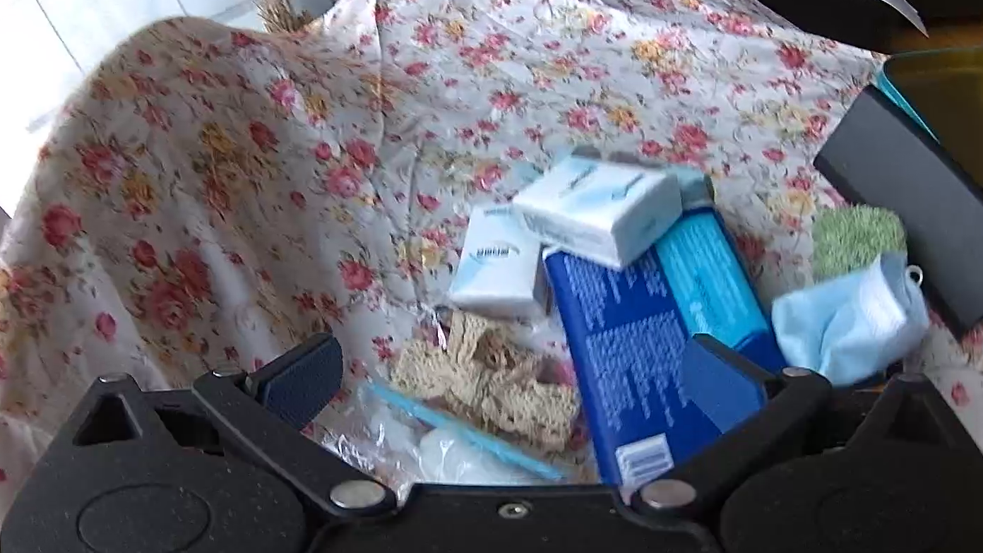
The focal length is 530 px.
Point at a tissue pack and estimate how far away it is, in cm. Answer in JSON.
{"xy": [602, 212], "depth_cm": 22.8}
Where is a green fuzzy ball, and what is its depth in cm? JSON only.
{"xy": [849, 238], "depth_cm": 23.4}
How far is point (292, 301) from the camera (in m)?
0.300
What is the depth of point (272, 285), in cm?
29.4
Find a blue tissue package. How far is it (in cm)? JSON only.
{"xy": [630, 324], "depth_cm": 22.5}
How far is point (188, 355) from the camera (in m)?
0.223
